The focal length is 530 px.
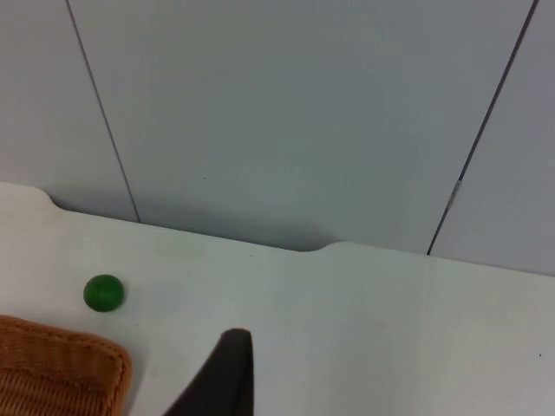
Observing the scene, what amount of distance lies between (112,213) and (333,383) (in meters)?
0.40

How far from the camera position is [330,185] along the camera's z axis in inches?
24.45

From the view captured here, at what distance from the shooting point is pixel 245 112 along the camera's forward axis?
0.56 metres

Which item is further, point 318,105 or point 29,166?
point 29,166

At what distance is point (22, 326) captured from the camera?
560 mm

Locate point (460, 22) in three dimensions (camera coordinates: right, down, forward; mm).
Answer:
(149, -163, 433)

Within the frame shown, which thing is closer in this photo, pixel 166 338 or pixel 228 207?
pixel 166 338

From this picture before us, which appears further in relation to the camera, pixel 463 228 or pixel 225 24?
pixel 463 228

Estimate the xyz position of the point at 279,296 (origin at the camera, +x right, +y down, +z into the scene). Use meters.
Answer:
(0.004, 0.091, 0.649)

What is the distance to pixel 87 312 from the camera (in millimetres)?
636

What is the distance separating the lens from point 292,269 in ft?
2.21

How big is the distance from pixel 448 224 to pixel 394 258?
0.286 feet

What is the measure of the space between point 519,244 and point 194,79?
0.42 m

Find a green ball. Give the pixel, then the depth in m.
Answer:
(104, 293), 0.611 m

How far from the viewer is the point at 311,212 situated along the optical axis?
0.67 m

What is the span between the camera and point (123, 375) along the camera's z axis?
52.7 centimetres

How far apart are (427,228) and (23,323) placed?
469 mm

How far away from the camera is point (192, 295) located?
65.1 centimetres
